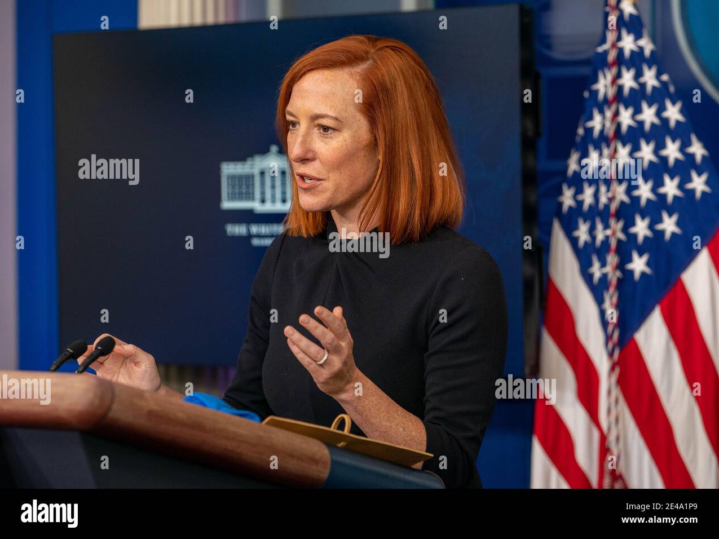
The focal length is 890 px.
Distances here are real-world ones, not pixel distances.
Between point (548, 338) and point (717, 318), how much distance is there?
554 millimetres

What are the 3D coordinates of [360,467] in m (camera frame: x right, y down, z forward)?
(0.00, 0.22, 0.99)

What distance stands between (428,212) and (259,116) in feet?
5.85

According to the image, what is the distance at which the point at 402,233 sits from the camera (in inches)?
66.6

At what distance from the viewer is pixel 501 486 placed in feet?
11.5

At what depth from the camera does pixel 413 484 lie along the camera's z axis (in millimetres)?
1058

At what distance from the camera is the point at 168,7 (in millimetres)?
3648

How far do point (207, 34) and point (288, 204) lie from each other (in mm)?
736

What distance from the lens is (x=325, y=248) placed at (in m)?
1.82

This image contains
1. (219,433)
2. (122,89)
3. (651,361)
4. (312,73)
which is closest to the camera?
(219,433)

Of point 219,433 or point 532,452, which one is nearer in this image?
point 219,433

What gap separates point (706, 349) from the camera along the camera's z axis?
2.91 m

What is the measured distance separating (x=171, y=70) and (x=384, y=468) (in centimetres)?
271

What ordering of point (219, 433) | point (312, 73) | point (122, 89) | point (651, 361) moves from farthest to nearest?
1. point (122, 89)
2. point (651, 361)
3. point (312, 73)
4. point (219, 433)

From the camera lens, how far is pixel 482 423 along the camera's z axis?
4.99 ft

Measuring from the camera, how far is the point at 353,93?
1.67 metres

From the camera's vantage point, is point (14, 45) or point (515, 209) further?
point (14, 45)

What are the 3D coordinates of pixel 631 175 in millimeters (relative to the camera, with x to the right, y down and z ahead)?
(916, -318, 2994)

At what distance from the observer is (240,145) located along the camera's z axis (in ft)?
11.0

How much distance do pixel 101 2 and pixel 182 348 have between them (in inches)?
63.9

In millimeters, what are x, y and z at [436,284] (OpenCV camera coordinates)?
(138, 27, 1592)

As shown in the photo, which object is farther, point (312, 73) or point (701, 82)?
point (701, 82)

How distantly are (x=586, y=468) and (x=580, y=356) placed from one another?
383mm
